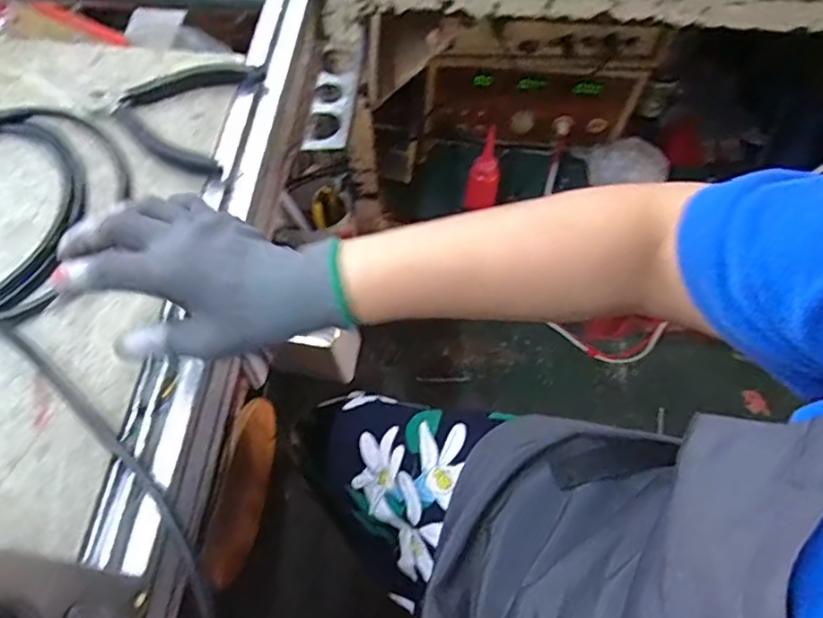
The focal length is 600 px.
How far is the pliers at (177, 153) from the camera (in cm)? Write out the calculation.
Edge pixels: (234, 62), (186, 172)
Actual size parallel to the image plane ≈ 10.4 cm
Size in the image = √((234 − 186)² + (172 − 62)²) = 120 px
Depth = focal length × actual size / size in the image = 600 × 10.4 / 120 = 52.0 cm
